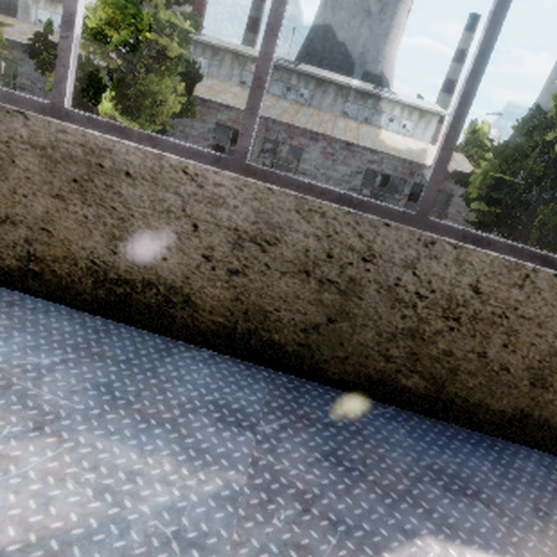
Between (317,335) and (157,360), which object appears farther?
(317,335)

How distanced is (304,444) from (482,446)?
41.4 inches

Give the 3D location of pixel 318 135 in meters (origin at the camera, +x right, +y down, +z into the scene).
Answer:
(1.58, -5.53, 23.64)

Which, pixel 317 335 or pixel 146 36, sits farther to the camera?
pixel 146 36

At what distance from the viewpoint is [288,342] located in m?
3.00

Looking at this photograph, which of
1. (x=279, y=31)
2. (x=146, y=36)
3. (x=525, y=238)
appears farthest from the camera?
(x=525, y=238)

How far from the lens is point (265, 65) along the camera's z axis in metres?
2.74

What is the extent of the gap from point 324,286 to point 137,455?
129cm

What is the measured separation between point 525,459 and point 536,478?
0.57 feet

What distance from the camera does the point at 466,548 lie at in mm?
2063

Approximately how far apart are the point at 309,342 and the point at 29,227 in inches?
61.5

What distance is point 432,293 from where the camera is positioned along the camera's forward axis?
9.41 feet

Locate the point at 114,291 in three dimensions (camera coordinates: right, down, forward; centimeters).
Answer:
(-87, 8, 302)

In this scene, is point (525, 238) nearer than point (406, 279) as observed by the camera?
No

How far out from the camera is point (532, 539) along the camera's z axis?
7.35 feet

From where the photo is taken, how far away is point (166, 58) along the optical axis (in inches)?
748

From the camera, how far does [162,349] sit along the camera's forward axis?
2.91 meters

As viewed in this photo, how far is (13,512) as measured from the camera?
1618mm

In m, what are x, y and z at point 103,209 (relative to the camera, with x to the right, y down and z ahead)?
(-0.88, -0.33, 2.91)

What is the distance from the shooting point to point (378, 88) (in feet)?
164

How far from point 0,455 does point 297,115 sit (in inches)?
986

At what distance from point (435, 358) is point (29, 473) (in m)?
2.00

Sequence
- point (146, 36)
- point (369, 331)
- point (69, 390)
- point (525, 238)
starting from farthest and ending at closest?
point (525, 238) → point (146, 36) → point (369, 331) → point (69, 390)
